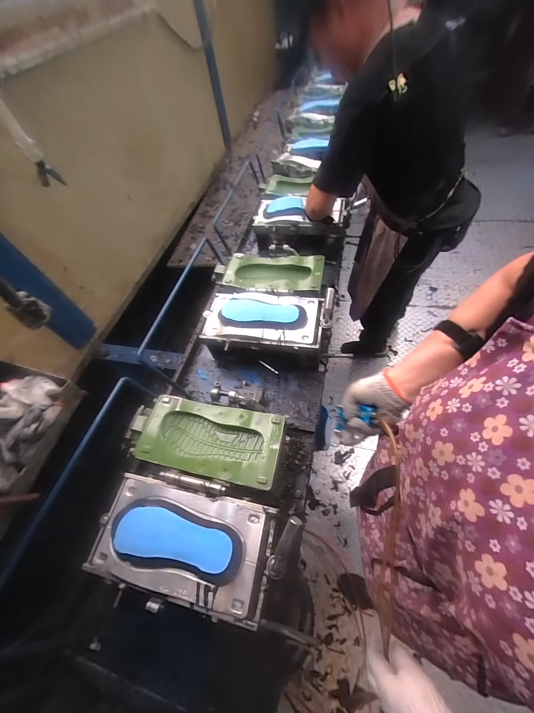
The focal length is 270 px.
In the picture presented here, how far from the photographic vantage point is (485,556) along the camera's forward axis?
0.200 meters

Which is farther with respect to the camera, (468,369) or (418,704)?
(418,704)

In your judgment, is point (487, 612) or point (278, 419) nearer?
point (487, 612)

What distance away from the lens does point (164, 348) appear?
1.901m

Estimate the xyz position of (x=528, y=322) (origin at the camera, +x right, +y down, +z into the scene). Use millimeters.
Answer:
(194, -25, 200)

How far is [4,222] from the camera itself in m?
0.948

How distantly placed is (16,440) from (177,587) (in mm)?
508

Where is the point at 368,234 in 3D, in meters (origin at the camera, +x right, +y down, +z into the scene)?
(0.403, -0.485, 1.075)

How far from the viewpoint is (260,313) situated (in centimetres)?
82.6

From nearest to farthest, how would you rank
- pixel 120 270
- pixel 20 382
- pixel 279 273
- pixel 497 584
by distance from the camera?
pixel 497 584 < pixel 20 382 < pixel 279 273 < pixel 120 270

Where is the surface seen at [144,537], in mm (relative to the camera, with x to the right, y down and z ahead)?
(-249, 369, 549)

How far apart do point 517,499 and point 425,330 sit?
1848 millimetres

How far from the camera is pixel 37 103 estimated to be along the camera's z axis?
1.062 meters

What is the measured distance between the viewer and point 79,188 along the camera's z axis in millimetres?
1159

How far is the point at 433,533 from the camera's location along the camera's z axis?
10.17 inches

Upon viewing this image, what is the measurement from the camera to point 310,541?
1.243 m

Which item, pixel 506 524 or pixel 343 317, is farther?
pixel 343 317

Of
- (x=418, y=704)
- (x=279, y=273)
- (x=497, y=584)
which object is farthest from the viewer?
(x=279, y=273)

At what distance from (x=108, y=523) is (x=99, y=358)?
0.844m

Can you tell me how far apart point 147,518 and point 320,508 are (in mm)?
984

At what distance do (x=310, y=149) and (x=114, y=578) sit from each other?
2.167 meters

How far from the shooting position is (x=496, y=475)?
0.198 m

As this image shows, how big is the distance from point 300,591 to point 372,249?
1.436 meters
